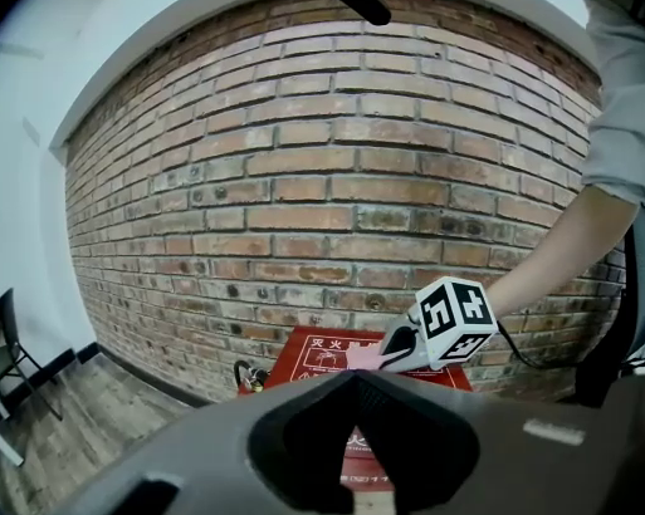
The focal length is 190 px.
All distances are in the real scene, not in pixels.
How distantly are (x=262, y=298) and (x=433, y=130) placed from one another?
0.533 metres

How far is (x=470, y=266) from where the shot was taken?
0.341 meters

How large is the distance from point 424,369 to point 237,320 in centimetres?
47.4

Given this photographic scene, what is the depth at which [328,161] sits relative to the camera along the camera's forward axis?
0.367m

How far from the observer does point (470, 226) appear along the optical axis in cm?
32.8

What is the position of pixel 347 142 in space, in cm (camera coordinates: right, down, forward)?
(4.5, -23.1, 35.3)

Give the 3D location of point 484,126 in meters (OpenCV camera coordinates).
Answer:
(0.329, -0.296, 0.280)

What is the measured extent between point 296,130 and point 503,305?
473mm

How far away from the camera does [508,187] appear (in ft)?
0.956

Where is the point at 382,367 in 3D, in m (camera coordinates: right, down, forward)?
(0.096, 0.180, 0.269)

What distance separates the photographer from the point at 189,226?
0.464m

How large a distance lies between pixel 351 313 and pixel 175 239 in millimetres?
522

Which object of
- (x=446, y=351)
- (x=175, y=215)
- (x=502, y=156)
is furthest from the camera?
(x=175, y=215)

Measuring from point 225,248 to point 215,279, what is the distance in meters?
0.096

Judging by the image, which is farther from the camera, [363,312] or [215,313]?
[215,313]

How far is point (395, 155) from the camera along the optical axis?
1.110 ft

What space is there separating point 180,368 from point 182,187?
2.285 ft

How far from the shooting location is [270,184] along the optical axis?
0.400 meters

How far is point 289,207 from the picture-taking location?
0.400 meters

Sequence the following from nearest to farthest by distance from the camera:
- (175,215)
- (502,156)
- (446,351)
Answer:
(446,351)
(502,156)
(175,215)

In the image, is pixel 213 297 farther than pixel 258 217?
Yes

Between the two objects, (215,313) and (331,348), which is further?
(215,313)

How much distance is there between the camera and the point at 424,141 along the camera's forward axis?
0.320m
